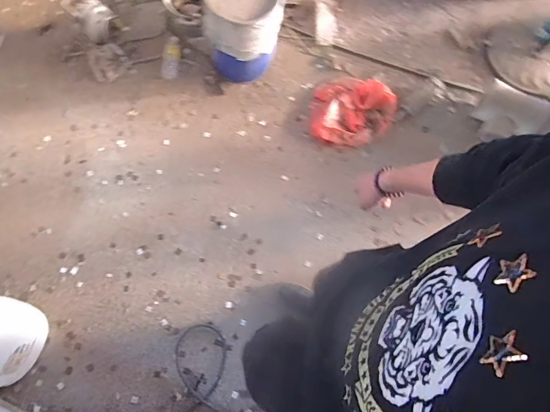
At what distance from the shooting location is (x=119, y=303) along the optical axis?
1424 mm

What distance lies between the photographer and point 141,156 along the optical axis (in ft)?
5.24

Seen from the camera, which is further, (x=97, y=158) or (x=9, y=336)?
(x=97, y=158)

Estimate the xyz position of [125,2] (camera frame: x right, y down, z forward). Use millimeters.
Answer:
(-744, -1016, 1759)

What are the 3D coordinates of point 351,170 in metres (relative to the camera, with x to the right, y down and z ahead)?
(0.338, -0.159, 1.696)

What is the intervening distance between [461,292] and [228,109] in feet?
5.09

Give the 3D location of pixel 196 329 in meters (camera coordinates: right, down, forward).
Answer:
(-0.314, 0.493, 1.439)

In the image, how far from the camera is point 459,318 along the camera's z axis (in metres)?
0.28

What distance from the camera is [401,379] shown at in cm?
29.8

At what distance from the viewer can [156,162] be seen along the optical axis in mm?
1596

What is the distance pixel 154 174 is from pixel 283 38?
920 millimetres

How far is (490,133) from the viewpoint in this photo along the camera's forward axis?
1753 millimetres

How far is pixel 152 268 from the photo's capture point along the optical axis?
1473 millimetres

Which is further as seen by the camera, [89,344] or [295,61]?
[295,61]

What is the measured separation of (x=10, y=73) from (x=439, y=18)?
2.16 metres

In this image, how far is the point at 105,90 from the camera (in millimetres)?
1643

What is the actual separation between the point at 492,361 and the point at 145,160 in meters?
1.56

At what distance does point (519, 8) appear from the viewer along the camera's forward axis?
2027mm

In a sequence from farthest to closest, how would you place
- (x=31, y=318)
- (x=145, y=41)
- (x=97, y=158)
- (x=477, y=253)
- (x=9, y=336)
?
(x=145, y=41)
(x=97, y=158)
(x=31, y=318)
(x=9, y=336)
(x=477, y=253)

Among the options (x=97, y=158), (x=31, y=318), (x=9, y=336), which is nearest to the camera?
(x=9, y=336)

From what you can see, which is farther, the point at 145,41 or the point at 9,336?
the point at 145,41

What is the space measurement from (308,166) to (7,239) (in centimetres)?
134.3

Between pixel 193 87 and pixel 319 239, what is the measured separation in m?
0.92
